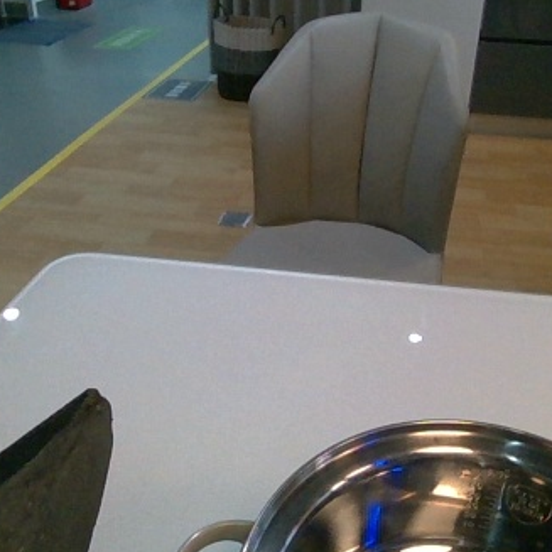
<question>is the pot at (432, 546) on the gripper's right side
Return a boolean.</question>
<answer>True</answer>
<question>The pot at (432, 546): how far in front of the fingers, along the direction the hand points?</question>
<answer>19.6 centimetres.</answer>
